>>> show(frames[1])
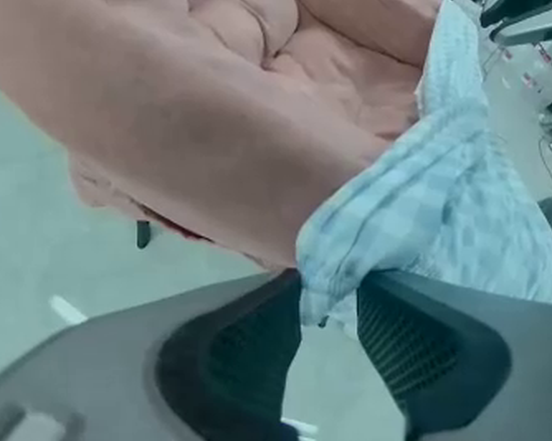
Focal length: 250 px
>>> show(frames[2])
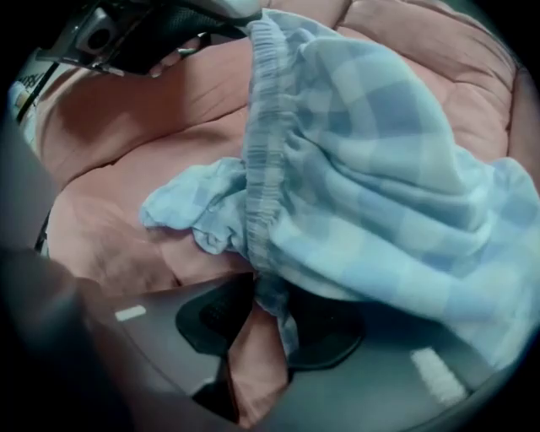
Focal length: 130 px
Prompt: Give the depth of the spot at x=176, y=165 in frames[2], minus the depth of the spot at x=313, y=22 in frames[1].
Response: -11.1 in.

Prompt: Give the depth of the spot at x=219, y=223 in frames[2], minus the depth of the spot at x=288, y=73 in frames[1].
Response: -12.0 in.

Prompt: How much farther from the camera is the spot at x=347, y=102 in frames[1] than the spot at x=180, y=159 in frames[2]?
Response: 12.2 in.

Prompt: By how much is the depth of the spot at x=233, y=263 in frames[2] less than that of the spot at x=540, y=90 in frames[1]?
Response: 52.1 in.

